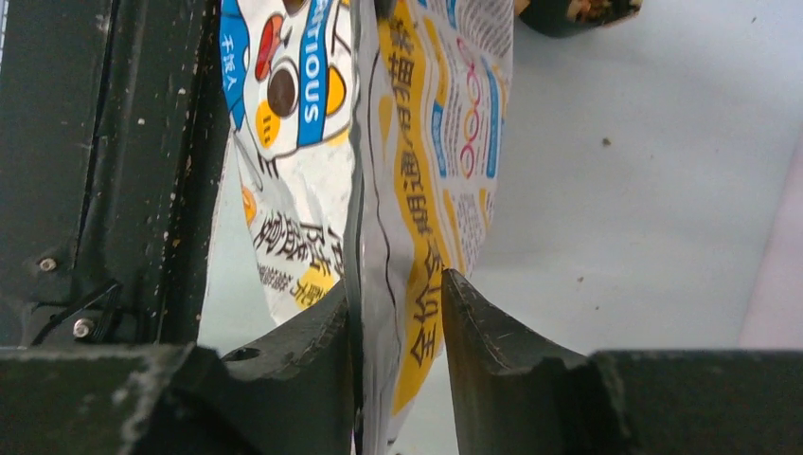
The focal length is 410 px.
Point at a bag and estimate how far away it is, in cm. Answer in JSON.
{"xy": [400, 80], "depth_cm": 15.7}
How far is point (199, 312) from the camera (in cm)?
36.4
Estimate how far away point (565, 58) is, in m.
0.424
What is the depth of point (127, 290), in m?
0.328
